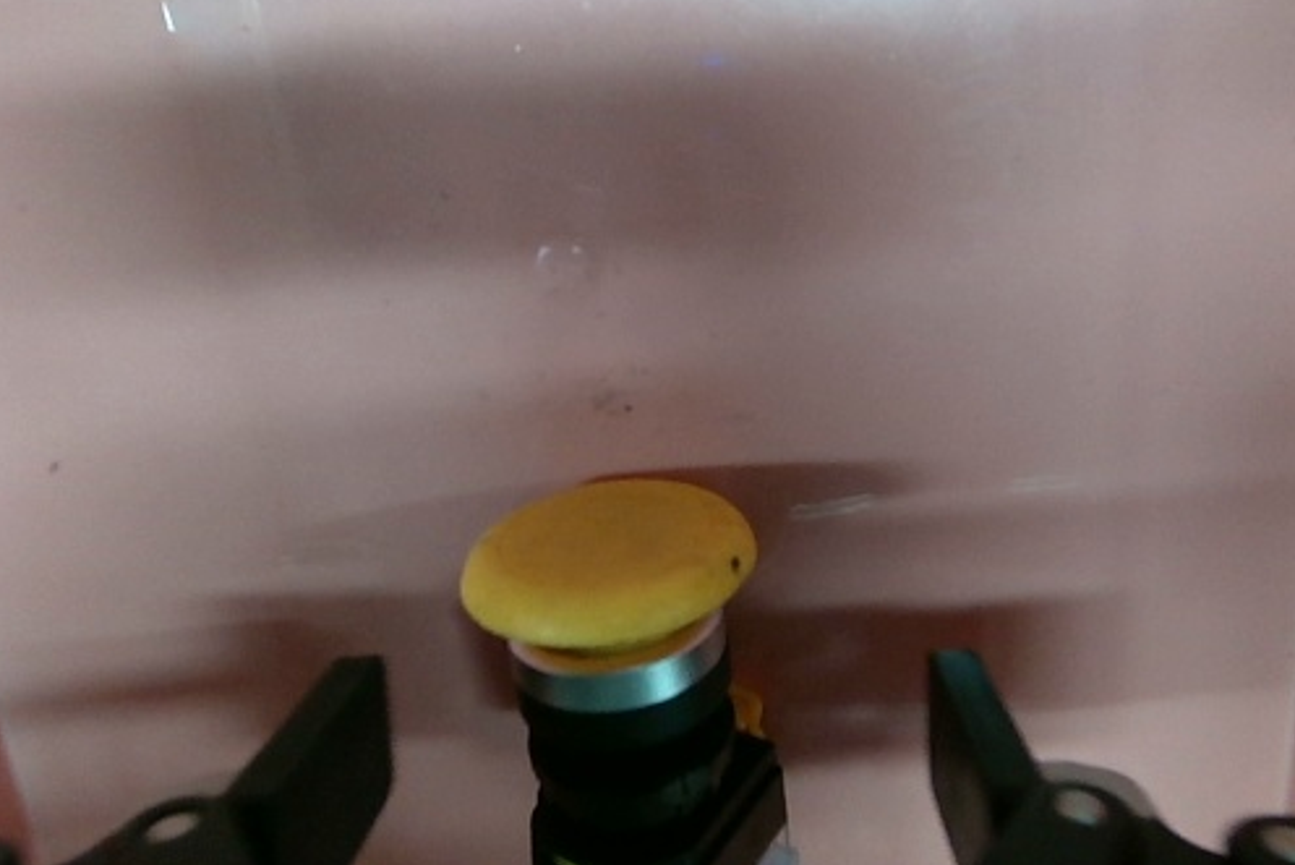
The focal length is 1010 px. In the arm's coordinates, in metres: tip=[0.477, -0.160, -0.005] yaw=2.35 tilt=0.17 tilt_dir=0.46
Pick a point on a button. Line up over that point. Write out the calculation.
Button: at (630, 735)
Spot straight below the gripper: (660, 688)
Offset right in the image ≈ 0.000 m
Offset up in the image ≈ 0.014 m, ignoring height (the point only appears below the landing spot because of the viewpoint)
Image right, in the arm's axes = (cos(yaw), sin(yaw)) = (cos(2.35), sin(2.35)) = (-0.703, 0.711)
Image up, in the arm's axes = (-sin(yaw), cos(yaw)) = (-0.711, -0.703)
Move = offset right × image right + offset up × image up = 0.000 × (-0.703, 0.711) + 0.014 × (-0.711, -0.703) = (-0.010, -0.010) m
New position = tip + move = (0.477, -0.160) + (-0.010, -0.010) = (0.467, -0.170) m
Distance to move = √((-0.010)² + (-0.010)²) = 0.014 m
Already lined up (within 0.02 m)? 0.014 < 0.02, so yes
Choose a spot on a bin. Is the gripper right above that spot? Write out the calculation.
Bin: at (1061, 210)
Spot straight below the gripper: (660, 688)
Offset right in the image ≈ 0.059 m
Offset up in the image ≈ 0.077 m
Image right, in the arm's axes = (cos(yaw), sin(yaw)) = (cos(2.35), sin(2.35)) = (-0.703, 0.711)
Image up, in the arm's axes = (-sin(yaw), cos(yaw)) = (-0.711, -0.703)
Move = offset right × image right + offset up × image up = 0.059 × (-0.703, 0.711) + 0.077 × (-0.711, -0.703) = (-0.096, -0.012) m
New position = tip + move = (0.477, -0.160) + (-0.096, -0.012) = (0.381, -0.172) m
Distance to move = √((-0.096)² + (-0.012)²) = 0.097 m
Lined up (within 0.02 m)? 0.097 ≥ 0.02, so no
